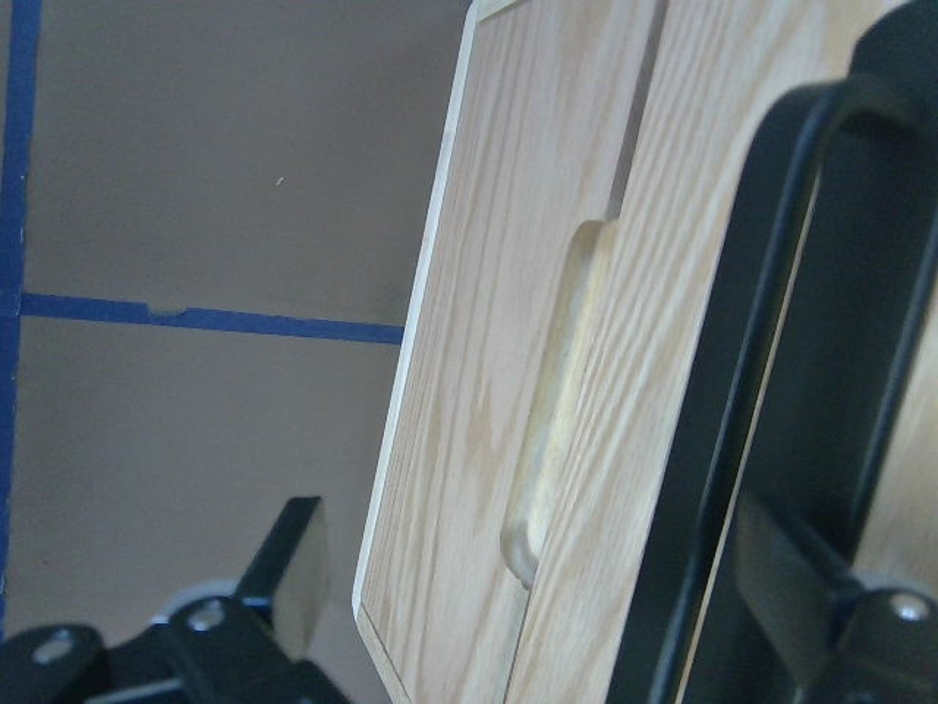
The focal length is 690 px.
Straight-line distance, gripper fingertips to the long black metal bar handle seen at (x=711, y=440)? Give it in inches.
2.0

